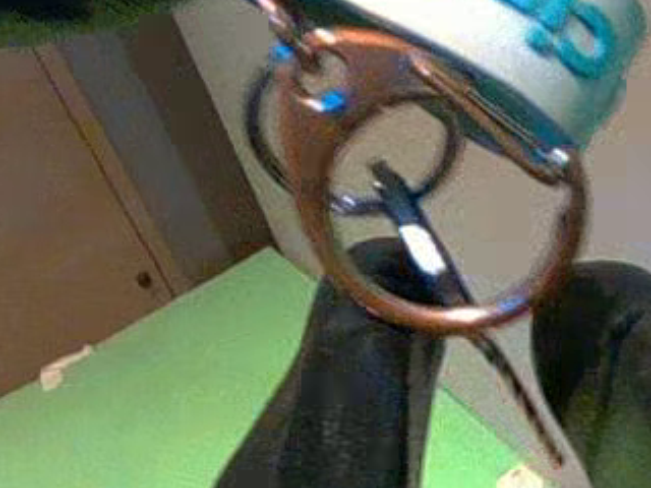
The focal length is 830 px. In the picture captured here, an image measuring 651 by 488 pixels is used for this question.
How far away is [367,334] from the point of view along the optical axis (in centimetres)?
7.8

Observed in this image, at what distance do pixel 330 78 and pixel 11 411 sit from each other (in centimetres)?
82.9

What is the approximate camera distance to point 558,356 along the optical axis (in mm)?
83

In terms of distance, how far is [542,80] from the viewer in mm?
80

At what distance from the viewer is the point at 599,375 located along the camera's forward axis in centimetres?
7.6

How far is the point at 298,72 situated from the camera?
0.08 meters

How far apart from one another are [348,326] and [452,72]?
2.7 cm

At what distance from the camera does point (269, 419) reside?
7.0cm

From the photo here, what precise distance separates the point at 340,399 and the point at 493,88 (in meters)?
0.04

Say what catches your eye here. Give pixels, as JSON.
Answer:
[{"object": "copper key ring", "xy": [422, 190]}]

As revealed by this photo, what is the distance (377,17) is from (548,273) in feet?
0.10

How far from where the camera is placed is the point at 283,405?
0.231ft

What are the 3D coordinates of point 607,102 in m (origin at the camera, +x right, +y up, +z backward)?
(0.029, 0.015, -0.083)

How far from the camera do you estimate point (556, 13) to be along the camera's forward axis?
79 mm

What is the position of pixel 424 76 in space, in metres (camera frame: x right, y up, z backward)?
(0.010, 0.017, -0.081)
